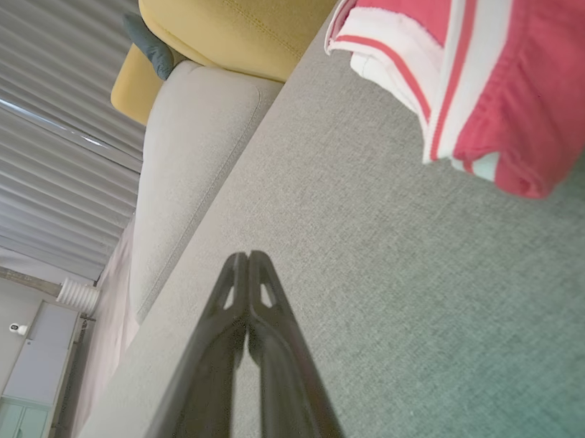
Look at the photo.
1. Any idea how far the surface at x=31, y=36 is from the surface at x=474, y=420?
396 cm
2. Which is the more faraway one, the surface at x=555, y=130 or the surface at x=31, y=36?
The surface at x=31, y=36
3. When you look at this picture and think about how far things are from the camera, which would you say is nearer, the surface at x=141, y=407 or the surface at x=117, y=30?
The surface at x=141, y=407
